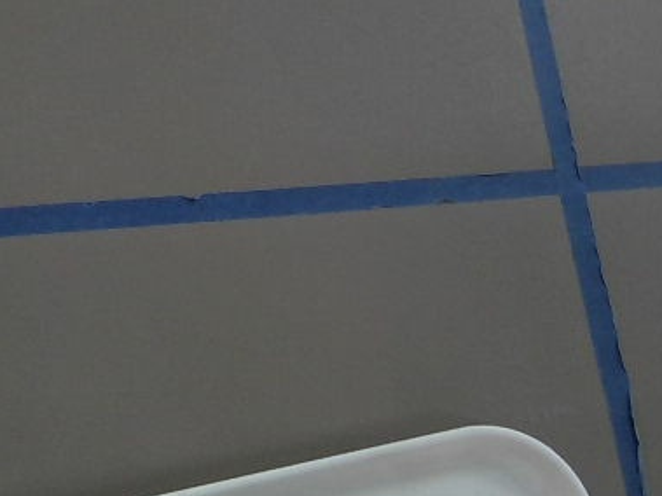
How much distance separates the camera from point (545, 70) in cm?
30.7

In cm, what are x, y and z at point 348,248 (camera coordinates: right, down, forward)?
(0.6, 0.0, 27.3)

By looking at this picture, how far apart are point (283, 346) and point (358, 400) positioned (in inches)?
1.17

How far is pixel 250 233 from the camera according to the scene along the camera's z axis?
270 mm

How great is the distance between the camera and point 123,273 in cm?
25.9

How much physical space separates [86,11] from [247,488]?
0.561ft

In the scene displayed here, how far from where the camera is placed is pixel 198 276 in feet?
0.860

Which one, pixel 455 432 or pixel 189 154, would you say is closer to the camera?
pixel 455 432

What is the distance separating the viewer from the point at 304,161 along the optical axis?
28.1 cm

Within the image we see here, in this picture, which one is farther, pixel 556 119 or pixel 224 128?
pixel 556 119

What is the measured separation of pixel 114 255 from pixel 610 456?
0.571 ft

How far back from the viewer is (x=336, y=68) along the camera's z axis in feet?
0.966

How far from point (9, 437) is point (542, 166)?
7.82 inches

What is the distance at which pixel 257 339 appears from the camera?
25.8 centimetres

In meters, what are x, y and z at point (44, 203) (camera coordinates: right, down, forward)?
(-0.091, -0.014, 0.263)

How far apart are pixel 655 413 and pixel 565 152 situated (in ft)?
0.320

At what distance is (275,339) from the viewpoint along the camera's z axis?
0.850ft

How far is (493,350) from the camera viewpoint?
26.8 centimetres

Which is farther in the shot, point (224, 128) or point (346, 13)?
point (346, 13)

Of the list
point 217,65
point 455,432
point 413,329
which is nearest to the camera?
point 455,432

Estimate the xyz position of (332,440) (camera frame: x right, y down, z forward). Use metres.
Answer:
(0.001, 0.061, 0.251)

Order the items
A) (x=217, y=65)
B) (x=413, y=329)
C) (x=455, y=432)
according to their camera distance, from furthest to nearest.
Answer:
1. (x=217, y=65)
2. (x=413, y=329)
3. (x=455, y=432)

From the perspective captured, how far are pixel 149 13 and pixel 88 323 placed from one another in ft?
0.369
